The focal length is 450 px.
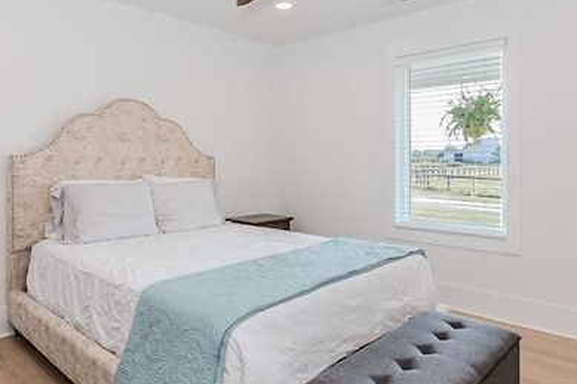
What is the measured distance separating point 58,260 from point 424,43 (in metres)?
3.22

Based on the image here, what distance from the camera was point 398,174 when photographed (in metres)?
4.06

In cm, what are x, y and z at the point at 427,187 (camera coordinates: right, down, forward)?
(121, -5, 397)

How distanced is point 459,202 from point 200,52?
269cm

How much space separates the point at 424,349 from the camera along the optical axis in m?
1.93

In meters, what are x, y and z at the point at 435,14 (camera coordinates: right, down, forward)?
(1.22, -1.49, 3.68)

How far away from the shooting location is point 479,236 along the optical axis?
3593mm

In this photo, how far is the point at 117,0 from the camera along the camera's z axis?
346 cm

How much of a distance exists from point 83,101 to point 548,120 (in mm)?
3424

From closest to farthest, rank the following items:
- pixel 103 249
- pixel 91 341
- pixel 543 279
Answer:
1. pixel 91 341
2. pixel 103 249
3. pixel 543 279

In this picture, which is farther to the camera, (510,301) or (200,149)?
(200,149)

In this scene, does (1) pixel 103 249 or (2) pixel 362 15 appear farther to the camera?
(2) pixel 362 15

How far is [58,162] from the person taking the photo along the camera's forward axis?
10.3ft

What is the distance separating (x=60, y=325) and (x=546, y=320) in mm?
3176

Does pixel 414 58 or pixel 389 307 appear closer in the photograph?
pixel 389 307

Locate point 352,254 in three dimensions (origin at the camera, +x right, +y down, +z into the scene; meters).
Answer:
(0.36, 0.34, 2.57)

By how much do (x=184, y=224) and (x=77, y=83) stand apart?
4.44ft

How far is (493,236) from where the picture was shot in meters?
3.52

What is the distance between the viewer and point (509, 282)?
347 cm

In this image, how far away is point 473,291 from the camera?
3645 millimetres

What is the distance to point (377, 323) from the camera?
2232 mm

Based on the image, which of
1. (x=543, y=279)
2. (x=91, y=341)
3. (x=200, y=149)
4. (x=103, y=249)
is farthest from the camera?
(x=200, y=149)

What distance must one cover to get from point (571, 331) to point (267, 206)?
2.86 meters
